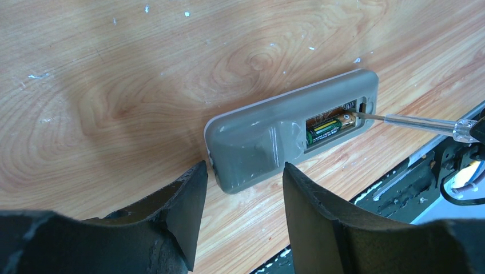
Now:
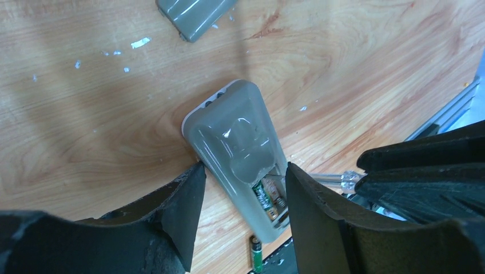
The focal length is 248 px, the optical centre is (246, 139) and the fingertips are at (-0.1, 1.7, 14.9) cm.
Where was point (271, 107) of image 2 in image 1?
[323, 57]
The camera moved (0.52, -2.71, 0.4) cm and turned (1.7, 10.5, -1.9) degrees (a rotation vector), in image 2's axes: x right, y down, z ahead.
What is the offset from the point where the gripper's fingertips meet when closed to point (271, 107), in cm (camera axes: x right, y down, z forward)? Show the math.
Same point in image 1: (323, 57)
Lens distortion: small
Without the rotation = (323, 57) rotated by (-1.7, -10.5, 1.9) degrees = (277, 70)
Shift in y = 70 - 107 = -37 px
Pixels from centre = 70 - 139 = -69 px
Depth = (focal length · move down - pixels from centre · move ahead) / shift = (248 · (-2.71) - (-69) · 0.4) / (-37) = (-672.08 - (-27.6)) / (-37) = -644.48 / (-37) = 17.4 cm
Right of the camera = (x - centre x) · depth / focal length = (271 - 246) · 17.4 / 248 = 1.8 cm
Down from the camera = (y - centre y) · depth / focal length = (107 - 139) · 17.4 / 248 = -2.2 cm
From the fingertips = (right, down, depth) - fingertips = (1.8, -2.2, 17.4) - (-0.1, 1.7, 14.9) = (1.9, -3.9, 2.5) cm
Between the fingers? no
